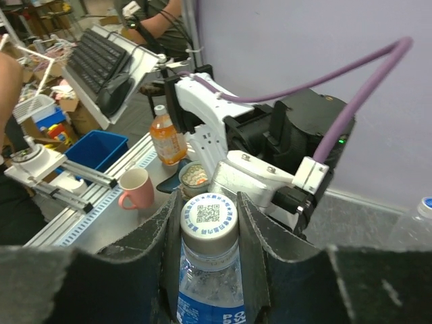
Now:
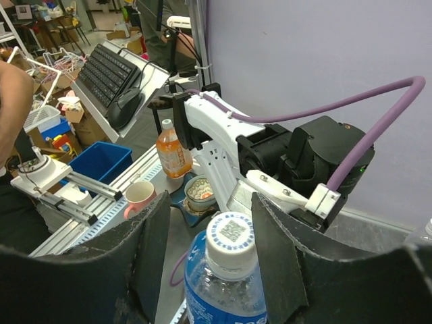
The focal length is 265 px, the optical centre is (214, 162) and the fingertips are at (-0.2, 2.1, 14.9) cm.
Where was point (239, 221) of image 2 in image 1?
[216, 202]
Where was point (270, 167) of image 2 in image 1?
[255, 146]
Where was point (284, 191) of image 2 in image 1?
[268, 169]
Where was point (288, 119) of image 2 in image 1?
[275, 97]
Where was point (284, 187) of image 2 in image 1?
[268, 165]
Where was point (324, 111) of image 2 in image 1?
[310, 86]
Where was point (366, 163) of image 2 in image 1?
[346, 133]
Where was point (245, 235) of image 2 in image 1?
[222, 217]
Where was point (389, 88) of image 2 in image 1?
[374, 55]
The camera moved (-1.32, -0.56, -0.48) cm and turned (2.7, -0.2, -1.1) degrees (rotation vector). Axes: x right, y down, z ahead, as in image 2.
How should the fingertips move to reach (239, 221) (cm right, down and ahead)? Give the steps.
Match in image 1: (216, 202)
Lens distortion: small
Without the rotation = (216, 202) rotated by (-2.7, 0.2, 1.1) degrees = (216, 215)
Shift in x = 216 - 239 = -23 px
Pixels from centre = 216 - 214 = 2 px
Depth = (focal length · move right - pixels from centre · move ahead) / shift = (265 · (-1.32) - 2 · (-0.48)) / (-23) = (-349.8 - (-0.96)) / (-23) = -348.84 / (-23) = 15.2 cm
Right of the camera = (x - centre x) · depth / focal length = (239 - 214) · 15.2 / 265 = 1.4 cm
Down from the camera = (y - centre y) · depth / focal length = (221 - 162) · 15.2 / 265 = 3.4 cm
Offset = (right, down, depth) - fingertips = (1.4, 3.4, 15.2) - (-0.2, 2.1, 14.9) = (1.6, 1.3, 0.3) cm
Between the fingers? maybe
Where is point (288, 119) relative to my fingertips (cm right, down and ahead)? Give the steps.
Match in image 1: (275, 97)
Lens distortion: small, but the point shifts too little to triangulate reliably
Estimated depth ≈ 35.2 cm
Right of the camera = (x - centre x) · depth / focal length = (288 - 214) · 35.2 / 265 = 9.8 cm
Down from the camera = (y - centre y) · depth / focal length = (119 - 162) · 35.2 / 265 = -5.7 cm
Offset = (right, down, depth) - fingertips = (9.8, -5.7, 35.2) - (-0.2, 2.1, 14.9) = (10.0, -7.8, 20.3) cm
Between the fingers? no
